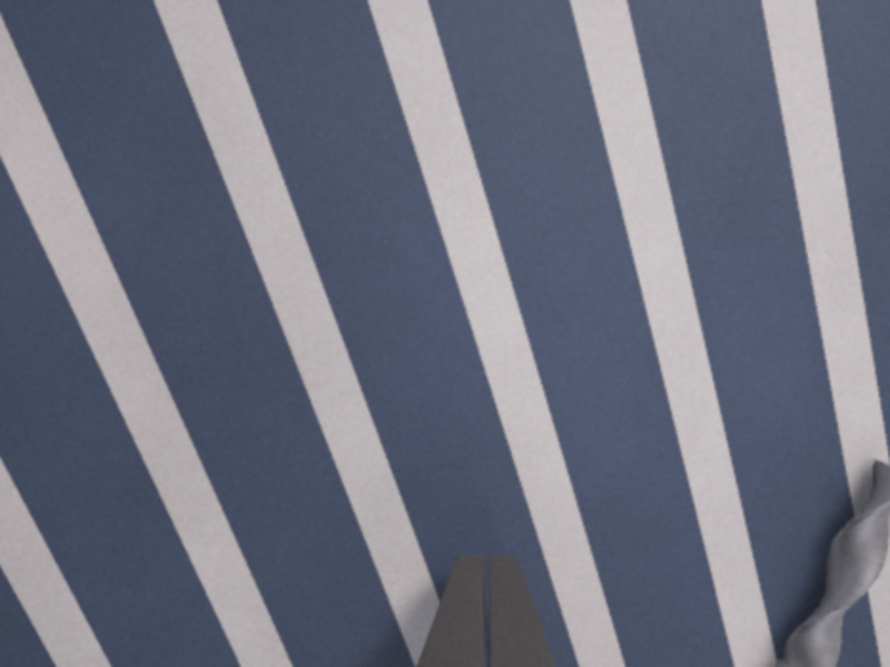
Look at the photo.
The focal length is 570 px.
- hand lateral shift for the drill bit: 6 centimeters to the right
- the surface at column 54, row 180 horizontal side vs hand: Left
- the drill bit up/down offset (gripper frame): 2 centimeters down
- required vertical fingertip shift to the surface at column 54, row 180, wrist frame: 6 centimeters up
